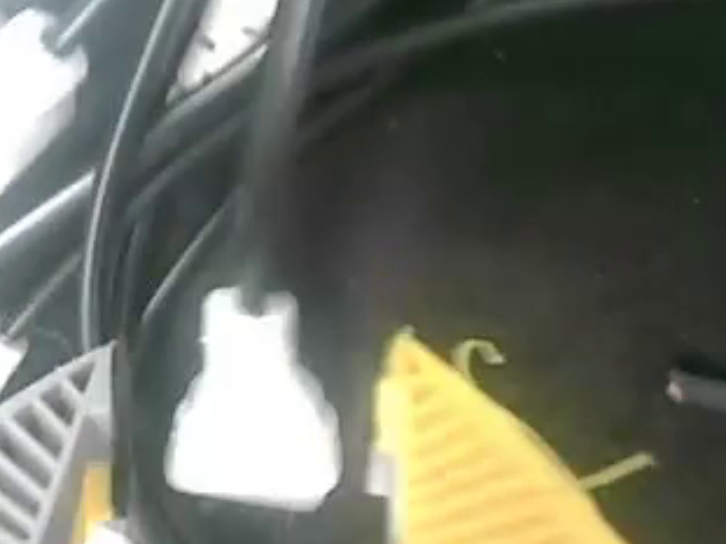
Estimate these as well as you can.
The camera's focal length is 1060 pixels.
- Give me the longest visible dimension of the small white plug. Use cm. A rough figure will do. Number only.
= 3
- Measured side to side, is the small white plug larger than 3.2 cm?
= no
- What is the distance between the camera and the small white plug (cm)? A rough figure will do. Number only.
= 14
